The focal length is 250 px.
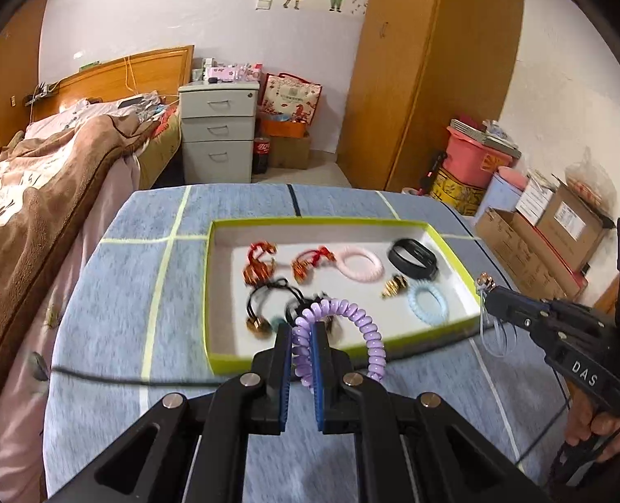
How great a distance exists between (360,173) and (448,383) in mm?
1353

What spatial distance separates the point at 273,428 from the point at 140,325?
0.578 feet

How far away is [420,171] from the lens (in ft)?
3.52

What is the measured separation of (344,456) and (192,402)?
13.1 cm

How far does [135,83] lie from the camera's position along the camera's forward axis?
102.5cm

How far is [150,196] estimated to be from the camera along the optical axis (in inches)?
12.25

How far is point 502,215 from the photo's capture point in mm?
672

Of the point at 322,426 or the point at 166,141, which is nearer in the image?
the point at 322,426

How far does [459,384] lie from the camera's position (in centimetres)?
18.3

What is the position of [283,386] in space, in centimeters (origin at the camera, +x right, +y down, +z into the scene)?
(-0.8, 4.3, 7.2)

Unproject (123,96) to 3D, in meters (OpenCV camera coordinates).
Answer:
(-1.165, -1.017, 1.050)

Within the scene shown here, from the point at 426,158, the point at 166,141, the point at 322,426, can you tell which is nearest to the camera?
the point at 322,426

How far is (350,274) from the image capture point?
25.6 cm

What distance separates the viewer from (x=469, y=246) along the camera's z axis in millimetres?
359

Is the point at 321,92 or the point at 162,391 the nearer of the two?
the point at 162,391

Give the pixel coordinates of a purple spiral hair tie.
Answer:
[345, 331]

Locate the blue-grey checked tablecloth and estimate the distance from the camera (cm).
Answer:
[111, 311], 17.2 cm

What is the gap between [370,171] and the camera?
1.26 meters

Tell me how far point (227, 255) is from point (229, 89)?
1094 millimetres
